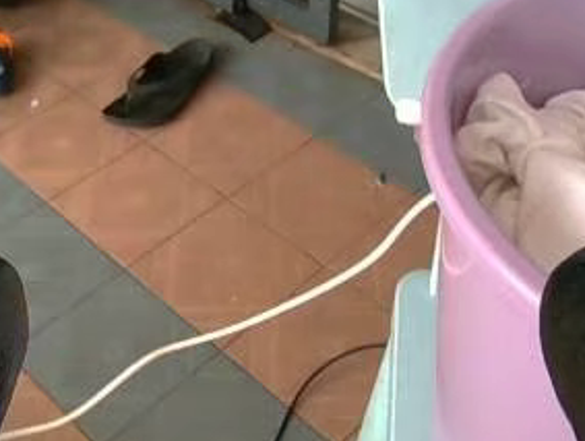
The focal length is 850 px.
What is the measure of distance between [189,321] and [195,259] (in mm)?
95

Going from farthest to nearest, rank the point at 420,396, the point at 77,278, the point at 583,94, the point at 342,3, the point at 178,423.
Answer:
the point at 342,3, the point at 77,278, the point at 178,423, the point at 420,396, the point at 583,94

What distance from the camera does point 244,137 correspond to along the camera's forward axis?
1.230 metres

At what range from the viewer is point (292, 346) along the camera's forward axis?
0.998 m

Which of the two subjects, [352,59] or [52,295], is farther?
[352,59]

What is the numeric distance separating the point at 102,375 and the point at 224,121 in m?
0.451

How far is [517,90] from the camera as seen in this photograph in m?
0.484

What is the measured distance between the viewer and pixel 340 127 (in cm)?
124.1

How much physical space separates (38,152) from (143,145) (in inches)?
6.14

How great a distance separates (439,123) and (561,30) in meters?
0.149

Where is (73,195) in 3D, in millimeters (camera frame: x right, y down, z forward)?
(-306, -34, 1158)

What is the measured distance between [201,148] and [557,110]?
0.766 m

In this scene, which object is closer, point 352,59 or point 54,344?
point 54,344

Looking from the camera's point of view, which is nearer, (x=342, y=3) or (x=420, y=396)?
(x=420, y=396)

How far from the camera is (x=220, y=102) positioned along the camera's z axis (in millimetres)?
1285

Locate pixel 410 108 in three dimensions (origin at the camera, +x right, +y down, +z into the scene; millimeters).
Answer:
(81, -77, 590)

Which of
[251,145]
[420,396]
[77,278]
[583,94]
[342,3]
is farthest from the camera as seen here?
[342,3]

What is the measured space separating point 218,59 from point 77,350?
56.8cm

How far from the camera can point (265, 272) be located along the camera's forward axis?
1066 mm

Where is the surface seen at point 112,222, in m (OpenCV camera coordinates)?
(-0.243, 0.003, 1.124)

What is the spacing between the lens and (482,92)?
468mm

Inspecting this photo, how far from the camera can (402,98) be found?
586 millimetres

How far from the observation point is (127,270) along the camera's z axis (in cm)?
107.1
